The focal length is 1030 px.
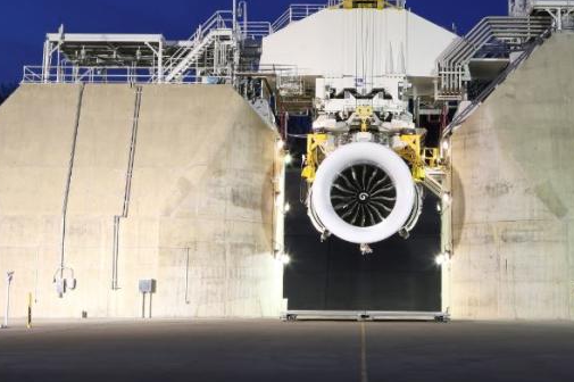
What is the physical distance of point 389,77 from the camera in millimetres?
42402

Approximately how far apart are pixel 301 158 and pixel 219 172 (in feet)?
29.0

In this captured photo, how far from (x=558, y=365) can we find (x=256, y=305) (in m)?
24.1

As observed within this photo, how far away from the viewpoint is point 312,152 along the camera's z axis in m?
41.5

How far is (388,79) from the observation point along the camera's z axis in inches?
1670

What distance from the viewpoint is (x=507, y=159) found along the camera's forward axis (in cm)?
3930

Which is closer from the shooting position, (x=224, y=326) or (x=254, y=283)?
(x=224, y=326)

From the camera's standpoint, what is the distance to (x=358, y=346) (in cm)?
2325

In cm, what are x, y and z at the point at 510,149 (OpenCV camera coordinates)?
(868, -160, 3939)

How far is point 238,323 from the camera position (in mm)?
34457

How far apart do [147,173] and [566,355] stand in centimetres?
2352

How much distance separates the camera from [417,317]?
35123 millimetres

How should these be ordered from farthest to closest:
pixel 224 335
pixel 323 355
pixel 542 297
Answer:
pixel 542 297
pixel 224 335
pixel 323 355

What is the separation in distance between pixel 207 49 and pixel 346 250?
13.6 m

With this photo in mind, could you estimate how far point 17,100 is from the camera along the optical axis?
43125mm

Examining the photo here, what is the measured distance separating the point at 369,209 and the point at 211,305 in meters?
7.19

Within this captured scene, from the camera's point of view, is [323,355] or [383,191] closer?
[323,355]

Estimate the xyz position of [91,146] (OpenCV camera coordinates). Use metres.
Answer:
(-7.75, -1.80, 41.66)

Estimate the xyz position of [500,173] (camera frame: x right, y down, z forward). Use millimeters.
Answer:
(8281, -672, 39440)

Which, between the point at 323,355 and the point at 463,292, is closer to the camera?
the point at 323,355

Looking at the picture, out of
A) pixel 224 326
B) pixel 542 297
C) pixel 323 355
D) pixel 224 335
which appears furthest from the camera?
pixel 542 297

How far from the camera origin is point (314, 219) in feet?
127

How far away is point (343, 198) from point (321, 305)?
13.9 feet
